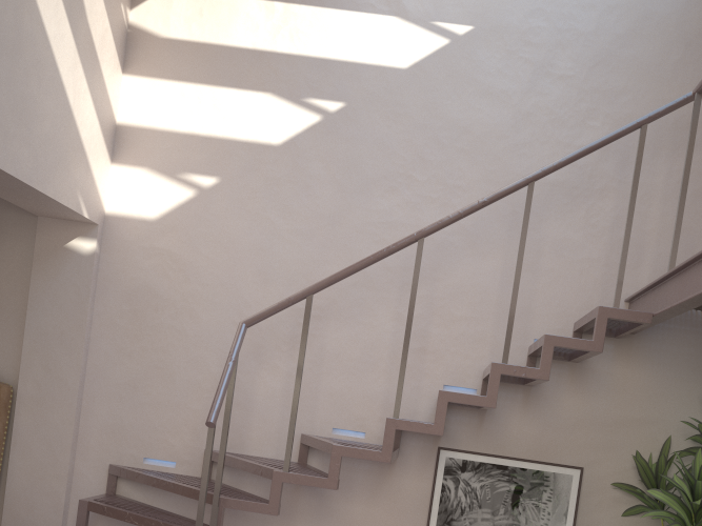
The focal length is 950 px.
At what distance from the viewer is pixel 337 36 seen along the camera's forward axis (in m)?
6.31

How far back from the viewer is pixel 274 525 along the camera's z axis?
586 cm

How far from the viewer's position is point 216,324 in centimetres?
610

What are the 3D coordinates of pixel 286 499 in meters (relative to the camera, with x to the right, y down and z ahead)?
(-0.41, 1.47, 5.89)

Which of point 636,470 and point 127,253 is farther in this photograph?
point 127,253

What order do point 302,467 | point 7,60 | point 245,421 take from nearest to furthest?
1. point 7,60
2. point 302,467
3. point 245,421

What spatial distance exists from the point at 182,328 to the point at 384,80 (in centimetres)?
198

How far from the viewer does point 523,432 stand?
19.1 feet

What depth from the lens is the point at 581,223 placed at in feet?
19.7

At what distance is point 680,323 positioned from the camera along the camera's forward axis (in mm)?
5837

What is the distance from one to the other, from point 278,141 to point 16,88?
1.72 meters

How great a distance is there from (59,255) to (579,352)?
3.25 meters

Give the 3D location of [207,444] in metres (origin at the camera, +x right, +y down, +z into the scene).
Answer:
(-0.71, 0.89, 4.66)

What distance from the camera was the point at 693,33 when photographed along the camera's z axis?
611 cm

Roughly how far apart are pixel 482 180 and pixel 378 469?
1.90 m

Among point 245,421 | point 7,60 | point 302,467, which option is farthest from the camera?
point 245,421

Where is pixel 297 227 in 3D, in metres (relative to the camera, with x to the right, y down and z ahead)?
(-0.33, -0.20, 6.15)

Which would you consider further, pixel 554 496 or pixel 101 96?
pixel 101 96

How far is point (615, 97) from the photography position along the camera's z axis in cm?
610

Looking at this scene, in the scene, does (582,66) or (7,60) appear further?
(582,66)

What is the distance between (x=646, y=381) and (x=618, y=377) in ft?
0.58

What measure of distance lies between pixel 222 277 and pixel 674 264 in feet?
9.01

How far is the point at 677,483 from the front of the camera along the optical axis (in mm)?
4909
